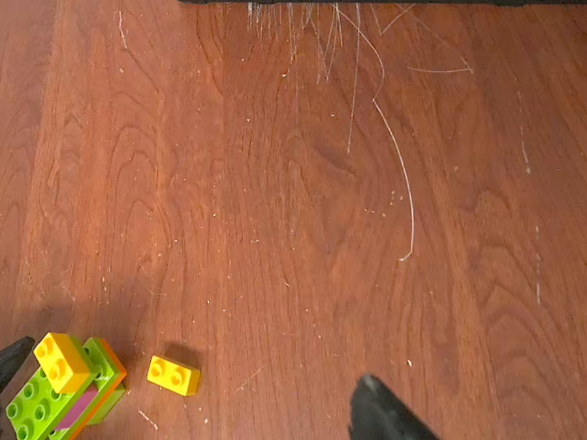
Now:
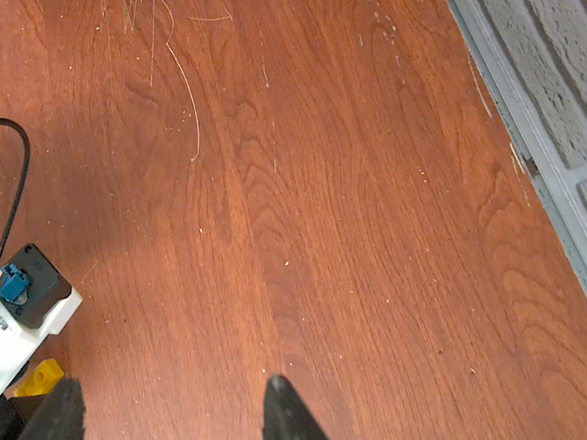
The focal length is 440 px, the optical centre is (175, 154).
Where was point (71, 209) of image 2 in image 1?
[236, 292]
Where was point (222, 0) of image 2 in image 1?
[459, 47]
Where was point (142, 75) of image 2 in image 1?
[337, 138]
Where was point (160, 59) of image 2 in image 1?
[362, 120]
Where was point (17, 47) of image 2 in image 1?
[192, 92]
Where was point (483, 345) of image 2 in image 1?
out of view
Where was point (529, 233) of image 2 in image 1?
out of view
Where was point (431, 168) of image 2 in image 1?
out of view
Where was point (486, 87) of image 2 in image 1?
out of view
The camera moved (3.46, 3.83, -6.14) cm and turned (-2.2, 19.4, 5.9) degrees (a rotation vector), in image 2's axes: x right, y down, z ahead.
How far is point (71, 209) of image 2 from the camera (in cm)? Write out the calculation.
Same point in image 1: (236, 292)
Lens distortion: small, but non-square pixels can throw off triangulation
Depth by eye ≈ 38.7 cm
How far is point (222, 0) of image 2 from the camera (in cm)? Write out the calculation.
Same point in image 1: (459, 47)
Lens distortion: small, but non-square pixels can throw off triangulation
Depth by eye ≈ 42.8 cm
